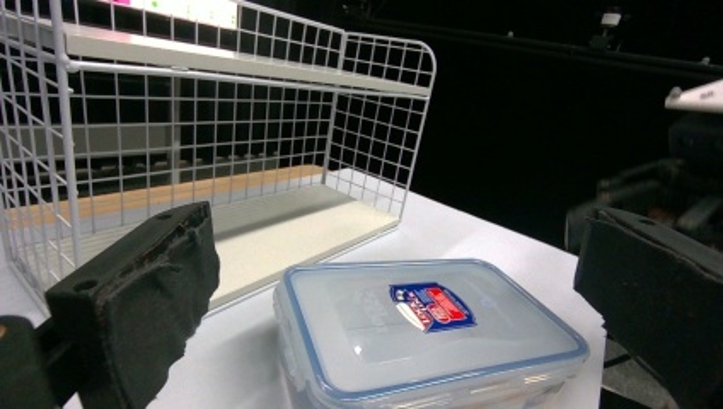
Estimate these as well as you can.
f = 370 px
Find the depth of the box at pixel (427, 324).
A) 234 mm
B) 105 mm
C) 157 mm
A) 234 mm

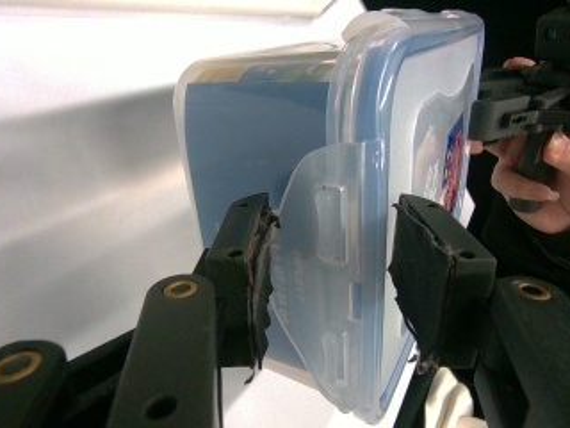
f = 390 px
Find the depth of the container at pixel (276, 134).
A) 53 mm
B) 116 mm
B) 116 mm

